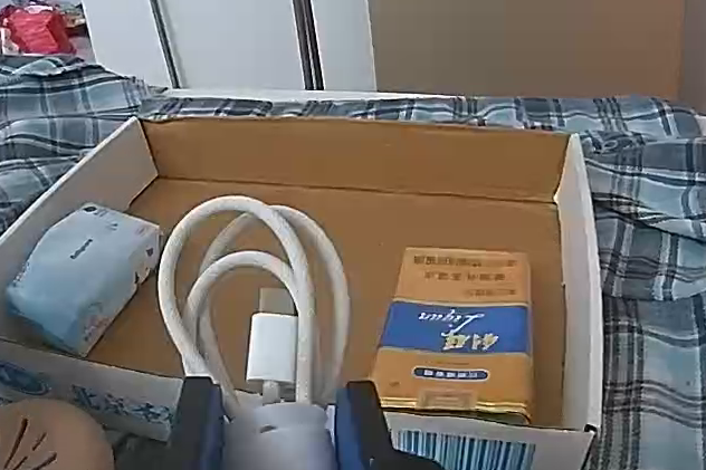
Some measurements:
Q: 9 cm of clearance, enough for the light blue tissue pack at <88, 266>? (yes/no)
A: yes
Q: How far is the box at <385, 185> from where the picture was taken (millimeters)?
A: Roughly 352 mm.
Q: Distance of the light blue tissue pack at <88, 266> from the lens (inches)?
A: Its depth is about 11.1 in.
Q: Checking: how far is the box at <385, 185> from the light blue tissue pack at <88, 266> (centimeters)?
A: ~15.8 cm
